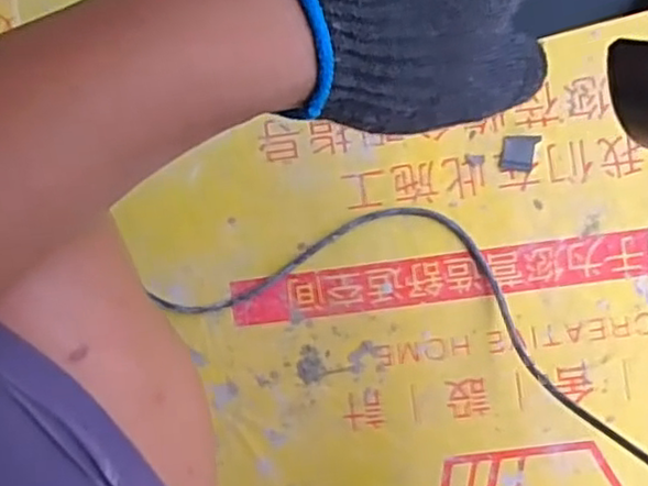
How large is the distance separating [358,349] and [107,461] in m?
0.446

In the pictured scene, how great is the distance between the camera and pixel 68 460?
0.249 meters

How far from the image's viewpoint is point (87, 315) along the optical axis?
0.834 feet

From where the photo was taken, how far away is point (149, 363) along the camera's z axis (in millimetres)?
277

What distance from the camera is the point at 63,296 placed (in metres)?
0.249

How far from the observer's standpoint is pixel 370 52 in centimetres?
21.7

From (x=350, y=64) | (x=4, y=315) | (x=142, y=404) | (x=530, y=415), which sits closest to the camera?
(x=350, y=64)

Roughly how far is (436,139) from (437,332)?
7.22 inches

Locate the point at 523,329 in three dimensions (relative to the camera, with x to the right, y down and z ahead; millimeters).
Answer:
(186, 83, 686)

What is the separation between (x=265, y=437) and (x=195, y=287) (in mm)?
159

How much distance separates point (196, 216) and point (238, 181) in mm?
51

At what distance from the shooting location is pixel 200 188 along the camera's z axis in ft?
2.241

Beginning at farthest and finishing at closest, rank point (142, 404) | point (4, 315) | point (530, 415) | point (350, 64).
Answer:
point (530, 415) > point (142, 404) > point (4, 315) > point (350, 64)

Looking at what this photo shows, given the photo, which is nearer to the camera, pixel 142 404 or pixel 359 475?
pixel 142 404

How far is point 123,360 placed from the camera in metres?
0.265

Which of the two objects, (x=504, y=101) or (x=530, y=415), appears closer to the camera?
(x=504, y=101)

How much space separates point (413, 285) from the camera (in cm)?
69.0

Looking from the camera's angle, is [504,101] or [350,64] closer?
[350,64]

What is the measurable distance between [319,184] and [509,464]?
1.052ft

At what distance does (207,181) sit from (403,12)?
1.587 feet

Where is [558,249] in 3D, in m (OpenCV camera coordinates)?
(0.216, 0.007, 0.684)

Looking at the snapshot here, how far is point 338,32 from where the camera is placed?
21.0 cm

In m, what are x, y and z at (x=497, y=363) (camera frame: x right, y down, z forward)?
(0.161, 0.114, 0.680)
